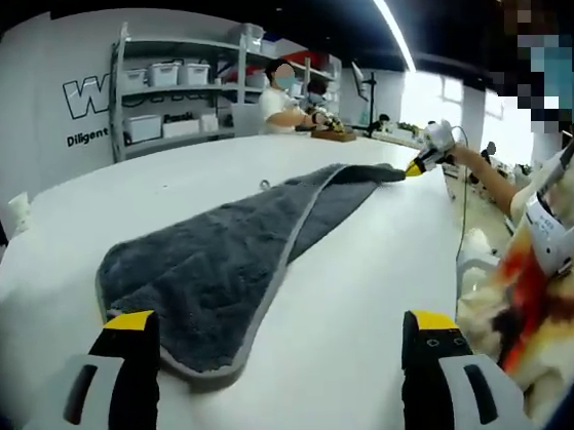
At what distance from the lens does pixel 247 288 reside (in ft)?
0.636

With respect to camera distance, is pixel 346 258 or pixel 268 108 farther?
pixel 268 108

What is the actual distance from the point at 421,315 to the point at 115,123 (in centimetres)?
278.0

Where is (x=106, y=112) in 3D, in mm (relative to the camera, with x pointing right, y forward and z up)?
(-1989, 1581, 1164)

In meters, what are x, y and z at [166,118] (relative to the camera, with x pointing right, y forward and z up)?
(-1.528, 2.290, 1.252)

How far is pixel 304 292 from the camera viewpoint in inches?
8.27

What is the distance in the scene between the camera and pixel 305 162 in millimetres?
713

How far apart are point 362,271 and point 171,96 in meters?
2.980

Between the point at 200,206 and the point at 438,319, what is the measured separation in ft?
1.257

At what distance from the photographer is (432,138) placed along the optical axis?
46.4 centimetres

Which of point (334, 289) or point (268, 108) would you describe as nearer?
point (334, 289)

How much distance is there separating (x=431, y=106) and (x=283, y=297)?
649.1 cm

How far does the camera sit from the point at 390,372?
125mm

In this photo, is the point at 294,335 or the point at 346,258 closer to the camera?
the point at 294,335

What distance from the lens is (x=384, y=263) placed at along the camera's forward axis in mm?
255

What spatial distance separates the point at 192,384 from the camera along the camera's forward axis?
0.111 meters

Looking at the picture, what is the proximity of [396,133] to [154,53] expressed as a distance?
12.424ft

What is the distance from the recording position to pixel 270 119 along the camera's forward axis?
4.842ft

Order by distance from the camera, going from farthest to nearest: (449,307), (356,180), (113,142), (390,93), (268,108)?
(390,93) → (113,142) → (268,108) → (356,180) → (449,307)

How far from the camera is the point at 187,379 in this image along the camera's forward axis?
0.374ft

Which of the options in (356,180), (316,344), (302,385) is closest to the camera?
(302,385)

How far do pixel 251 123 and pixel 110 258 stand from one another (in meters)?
1.795

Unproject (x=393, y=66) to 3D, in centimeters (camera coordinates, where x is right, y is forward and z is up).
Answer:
(303.8, 451.2, 418.4)
